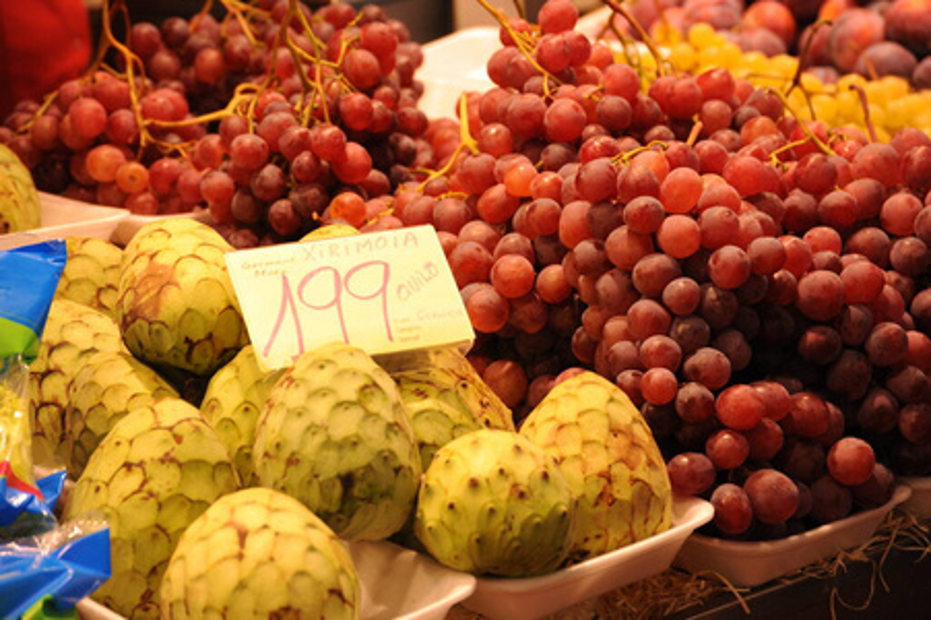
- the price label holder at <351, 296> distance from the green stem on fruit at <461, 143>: 0.266 m
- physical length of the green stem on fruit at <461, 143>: 0.068 m
